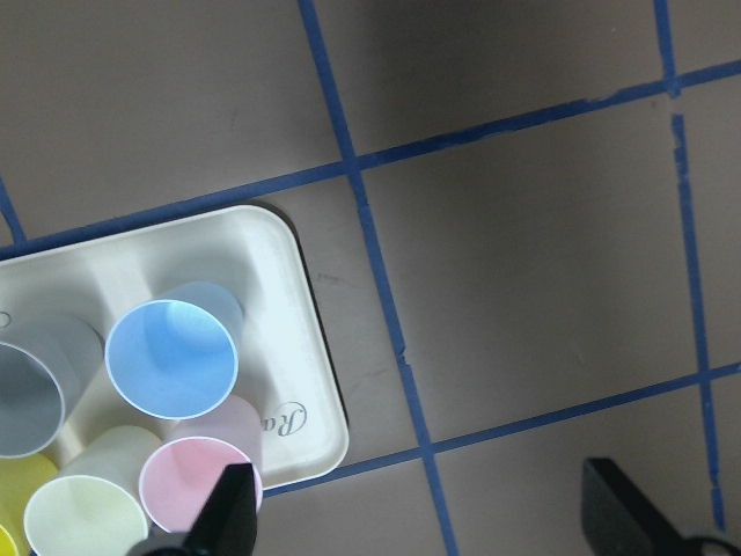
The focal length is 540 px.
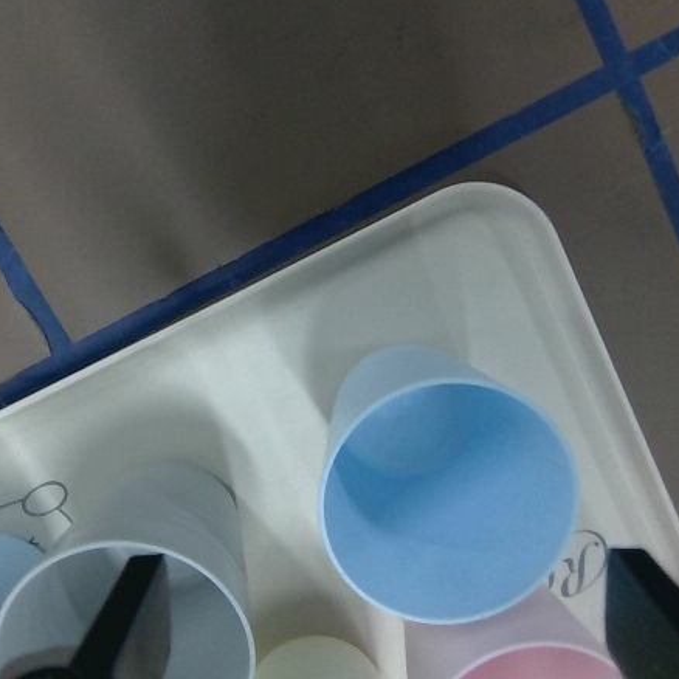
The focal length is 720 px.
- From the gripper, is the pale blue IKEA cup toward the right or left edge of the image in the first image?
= left
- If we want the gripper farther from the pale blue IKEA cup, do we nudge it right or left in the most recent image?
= left
